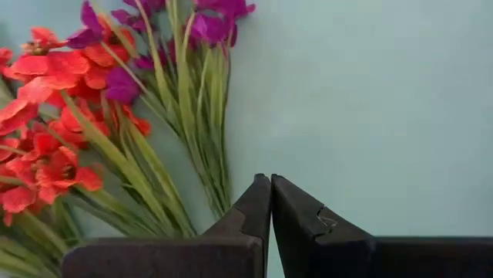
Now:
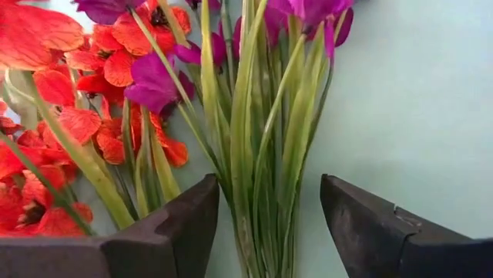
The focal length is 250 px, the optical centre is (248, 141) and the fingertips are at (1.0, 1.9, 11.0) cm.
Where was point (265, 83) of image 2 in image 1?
[193, 75]
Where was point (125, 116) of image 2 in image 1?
[107, 108]
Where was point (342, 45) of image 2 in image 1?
[234, 46]
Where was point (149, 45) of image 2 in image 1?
[114, 60]
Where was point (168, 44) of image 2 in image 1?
[124, 56]
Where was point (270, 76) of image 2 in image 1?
[195, 70]
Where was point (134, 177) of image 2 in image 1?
[121, 145]
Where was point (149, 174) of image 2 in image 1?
[130, 143]
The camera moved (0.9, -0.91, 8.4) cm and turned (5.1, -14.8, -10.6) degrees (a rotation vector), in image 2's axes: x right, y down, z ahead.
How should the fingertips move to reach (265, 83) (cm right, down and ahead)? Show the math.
Match in image 1: (193, 75)
Lens distortion: small
Without the rotation = (193, 75) rotated by (-5.1, 14.8, 10.6) degrees = (269, 96)
Shift in y = 96 − 83 = 13 px
Pixels from centre = 96 − 141 = -45 px
Depth = (focal length × move down − pixels from centre × move ahead) / shift = (250 × (-0.91) − (-45) × 8.4) / 13 = (-227.5 − (-378)) / 13 = 150.5 / 13 = 11.6 cm
Right of the camera = (x − centre x) × depth / focal length = (265 − 248) × 11.6 / 250 = 0.8 cm
Down from the camera = (y − centre y) × depth / focal length = (83 − 141) × 11.6 / 250 = -2.7 cm
Offset = (right, down, depth) − fingertips = (0.8, -2.7, 11.6) − (1.0, 1.9, 11.0) = (-0.2, -4.6, 0.6) cm
Is that point where the fingertips would close? no
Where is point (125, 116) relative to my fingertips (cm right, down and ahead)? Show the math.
Match in image 1: (107, 108)
Lens distortion: small
Without the rotation = (107, 108) rotated by (-5.1, 14.8, 10.6) degrees = (189, 115)
Shift in x = 189 − 125 = 64 px
Pixels from centre = 189 − 248 = -59 px
Depth = (focal length × move right − pixels from centre × move ahead) / shift = (250 × 0.9 − (-59) × 8.4) / 64 = (225 − (-495.6)) / 64 = 720.6 / 64 = 11.3 cm
Right of the camera = (x − centre x) × depth / focal length = (125 − 248) × 11.3 / 250 = -5.6 cm
Down from the camera = (y − centre y) × depth / focal length = (116 − 141) × 11.3 / 250 = -1.1 cm
Offset = (right, down, depth) − fingertips = (-5.6, -1.1, 11.3) − (1.0, 1.9, 11.0) = (-6.6, -3.0, 0.3) cm
Is that point where the fingertips would close? no
